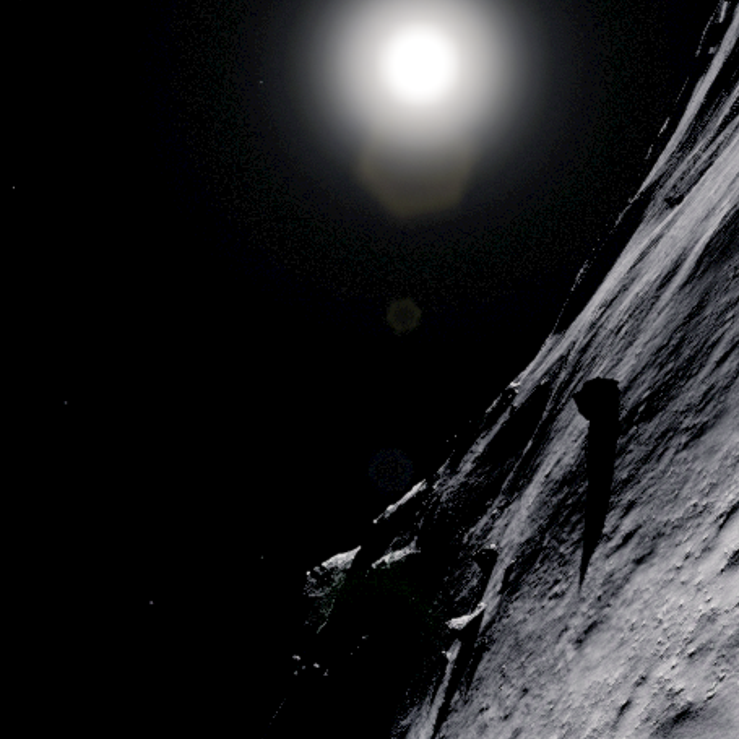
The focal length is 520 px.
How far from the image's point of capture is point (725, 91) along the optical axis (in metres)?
44.4

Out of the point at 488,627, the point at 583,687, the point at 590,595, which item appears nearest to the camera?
the point at 583,687

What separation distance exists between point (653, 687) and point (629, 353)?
1460 cm

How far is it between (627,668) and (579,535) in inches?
256

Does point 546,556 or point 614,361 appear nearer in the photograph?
point 546,556

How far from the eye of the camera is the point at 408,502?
57.8 m

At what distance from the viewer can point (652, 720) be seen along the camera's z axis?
207 inches

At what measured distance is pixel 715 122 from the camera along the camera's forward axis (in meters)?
40.9

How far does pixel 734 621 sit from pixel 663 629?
5.10 feet

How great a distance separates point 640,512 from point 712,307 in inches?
239

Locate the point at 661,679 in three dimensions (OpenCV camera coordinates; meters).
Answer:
(3.30, 3.49, 5.56)

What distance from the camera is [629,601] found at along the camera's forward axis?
25.7 feet

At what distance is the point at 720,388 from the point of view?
9365mm

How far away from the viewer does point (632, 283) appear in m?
26.6

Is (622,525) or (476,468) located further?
(476,468)

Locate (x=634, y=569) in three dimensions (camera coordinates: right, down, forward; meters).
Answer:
(4.52, 3.39, 8.47)

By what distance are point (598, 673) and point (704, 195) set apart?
78.9 ft

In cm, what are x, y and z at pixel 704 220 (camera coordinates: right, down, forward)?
(1289, -570, 1930)

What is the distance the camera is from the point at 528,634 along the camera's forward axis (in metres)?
11.9

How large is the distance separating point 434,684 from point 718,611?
22.3m

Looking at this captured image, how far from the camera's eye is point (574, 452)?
1812 centimetres

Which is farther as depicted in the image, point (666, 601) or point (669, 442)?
point (669, 442)

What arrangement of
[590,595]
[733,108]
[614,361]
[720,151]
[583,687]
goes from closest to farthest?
[583,687]
[590,595]
[614,361]
[720,151]
[733,108]
